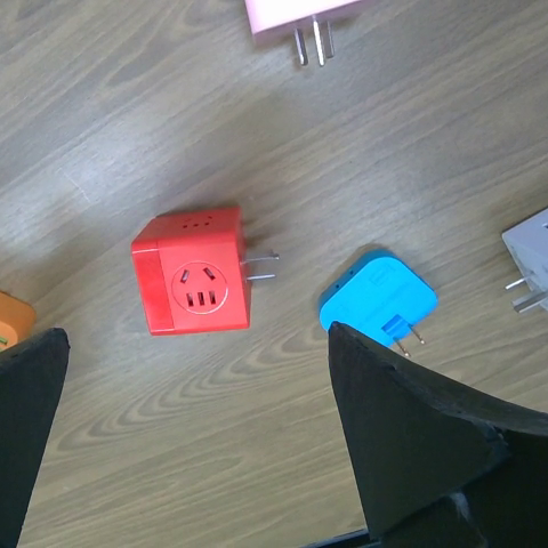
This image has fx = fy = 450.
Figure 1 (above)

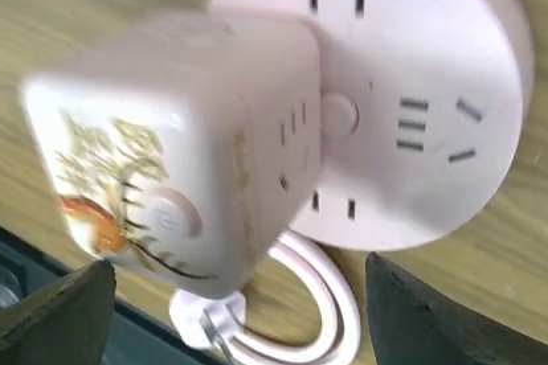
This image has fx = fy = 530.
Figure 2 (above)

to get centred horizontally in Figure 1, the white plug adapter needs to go left.
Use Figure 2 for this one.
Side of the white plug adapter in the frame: left.
